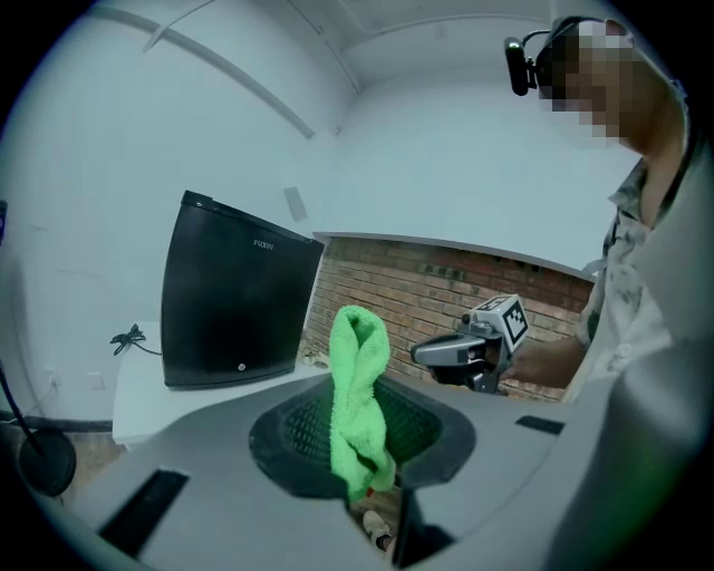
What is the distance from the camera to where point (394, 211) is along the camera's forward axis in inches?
31.70

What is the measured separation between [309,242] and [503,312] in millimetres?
507

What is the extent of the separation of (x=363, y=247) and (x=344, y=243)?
0.158 metres

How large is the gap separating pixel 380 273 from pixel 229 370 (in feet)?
2.716

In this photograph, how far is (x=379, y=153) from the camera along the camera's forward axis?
2.960ft

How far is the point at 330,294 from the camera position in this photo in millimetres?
1129

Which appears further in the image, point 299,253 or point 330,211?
point 330,211

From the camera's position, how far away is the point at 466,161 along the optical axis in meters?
0.635

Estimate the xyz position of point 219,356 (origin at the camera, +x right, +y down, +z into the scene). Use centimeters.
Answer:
(-35.1, 17.8, 34.5)

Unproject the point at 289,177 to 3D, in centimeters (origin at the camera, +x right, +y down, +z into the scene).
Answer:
(-45.8, -75.5, 99.9)

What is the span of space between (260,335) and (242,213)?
32.7cm

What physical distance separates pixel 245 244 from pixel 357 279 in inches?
28.95

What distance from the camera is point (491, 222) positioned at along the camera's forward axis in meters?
0.572

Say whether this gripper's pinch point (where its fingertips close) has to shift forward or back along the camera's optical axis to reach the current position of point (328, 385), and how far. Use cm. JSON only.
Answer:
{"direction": "back", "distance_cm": 1.9}

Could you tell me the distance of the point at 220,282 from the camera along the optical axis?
327 mm

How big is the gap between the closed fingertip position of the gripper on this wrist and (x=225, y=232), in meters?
0.403

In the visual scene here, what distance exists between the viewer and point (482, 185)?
595 mm

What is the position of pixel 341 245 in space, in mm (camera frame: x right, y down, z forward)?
(-97, -286, 1142)

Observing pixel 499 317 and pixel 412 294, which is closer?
pixel 499 317

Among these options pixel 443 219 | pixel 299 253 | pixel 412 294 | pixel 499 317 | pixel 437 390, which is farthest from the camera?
pixel 412 294

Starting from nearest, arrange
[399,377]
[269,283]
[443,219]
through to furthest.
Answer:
[399,377] < [269,283] < [443,219]

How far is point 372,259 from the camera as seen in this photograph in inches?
39.64

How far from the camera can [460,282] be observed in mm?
738

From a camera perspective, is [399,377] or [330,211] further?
[330,211]

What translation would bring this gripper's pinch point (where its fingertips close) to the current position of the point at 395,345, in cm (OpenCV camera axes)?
(20.2, 25.5, 74.6)

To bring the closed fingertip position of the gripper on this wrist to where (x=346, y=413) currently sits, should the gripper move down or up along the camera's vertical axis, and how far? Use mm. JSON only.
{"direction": "down", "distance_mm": 22}

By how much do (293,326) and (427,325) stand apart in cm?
62.0
